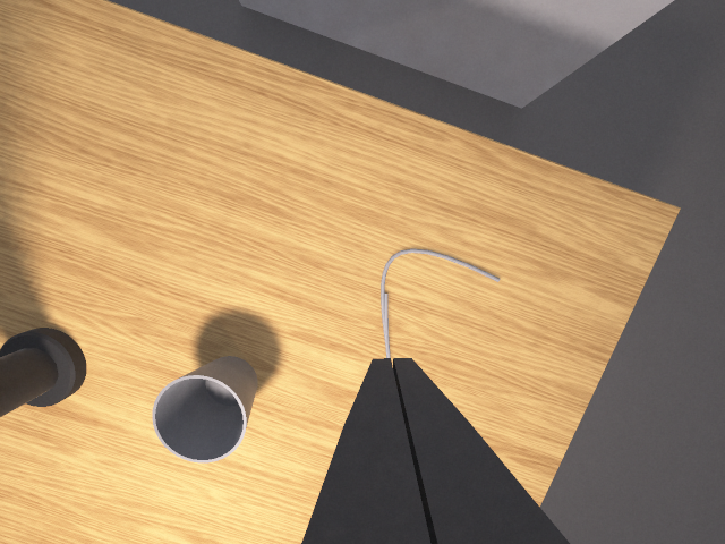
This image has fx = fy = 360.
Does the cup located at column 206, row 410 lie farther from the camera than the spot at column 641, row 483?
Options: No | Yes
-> No
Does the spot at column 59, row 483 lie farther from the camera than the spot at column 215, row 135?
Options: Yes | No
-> Yes
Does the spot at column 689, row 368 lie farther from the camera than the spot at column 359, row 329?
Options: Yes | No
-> Yes
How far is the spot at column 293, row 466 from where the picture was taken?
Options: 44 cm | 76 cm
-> 44 cm
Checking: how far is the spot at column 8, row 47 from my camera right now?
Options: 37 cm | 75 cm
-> 37 cm
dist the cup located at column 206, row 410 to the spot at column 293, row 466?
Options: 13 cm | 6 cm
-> 13 cm
